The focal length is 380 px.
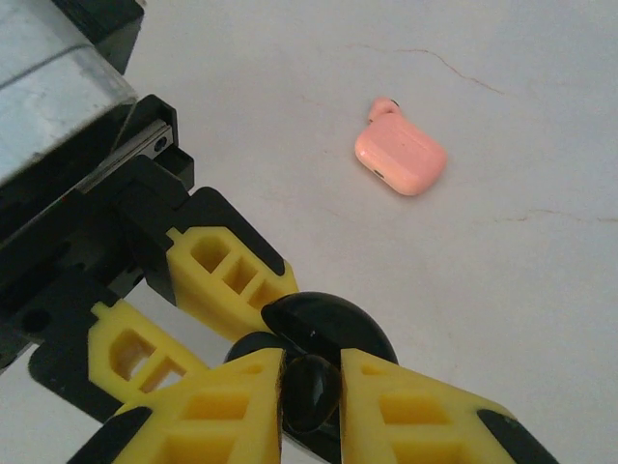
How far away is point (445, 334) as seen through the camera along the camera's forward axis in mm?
232

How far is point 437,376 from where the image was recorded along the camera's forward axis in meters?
0.224

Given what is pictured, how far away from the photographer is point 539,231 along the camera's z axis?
0.842 ft

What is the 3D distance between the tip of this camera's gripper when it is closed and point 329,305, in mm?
21

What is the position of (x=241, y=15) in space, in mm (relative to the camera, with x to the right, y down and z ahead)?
(-57, -188, 328)

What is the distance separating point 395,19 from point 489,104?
0.112m

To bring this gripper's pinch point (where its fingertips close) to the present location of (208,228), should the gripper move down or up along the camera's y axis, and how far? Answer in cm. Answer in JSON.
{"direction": "up", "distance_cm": 3.5}

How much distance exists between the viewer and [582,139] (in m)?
0.283

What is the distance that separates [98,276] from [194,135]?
18.3 cm

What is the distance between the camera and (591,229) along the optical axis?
257 mm

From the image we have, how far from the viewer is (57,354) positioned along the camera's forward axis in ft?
0.294

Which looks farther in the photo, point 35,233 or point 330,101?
point 330,101

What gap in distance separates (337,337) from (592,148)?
11.22 inches

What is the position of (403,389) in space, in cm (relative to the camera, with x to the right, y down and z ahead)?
(1.8, 2.9, 7.0)

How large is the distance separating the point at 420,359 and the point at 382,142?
5.58 inches

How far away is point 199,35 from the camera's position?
32.0 centimetres

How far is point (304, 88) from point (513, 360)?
240mm

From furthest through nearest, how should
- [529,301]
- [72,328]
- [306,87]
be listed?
[306,87], [529,301], [72,328]

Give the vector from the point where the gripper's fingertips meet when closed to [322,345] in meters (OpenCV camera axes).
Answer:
(0.003, -0.002, 0.012)

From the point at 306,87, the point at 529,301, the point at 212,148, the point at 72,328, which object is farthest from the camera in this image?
the point at 306,87

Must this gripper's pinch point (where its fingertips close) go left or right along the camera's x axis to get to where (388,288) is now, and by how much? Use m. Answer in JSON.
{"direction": "right", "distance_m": 0.051}

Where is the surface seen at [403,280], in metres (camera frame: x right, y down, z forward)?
(0.062, 0.031, 0.244)

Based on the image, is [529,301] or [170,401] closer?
[170,401]

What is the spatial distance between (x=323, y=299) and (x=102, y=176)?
74 mm

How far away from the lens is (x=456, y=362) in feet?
0.742

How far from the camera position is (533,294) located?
0.241 metres

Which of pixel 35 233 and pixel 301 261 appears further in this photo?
pixel 301 261
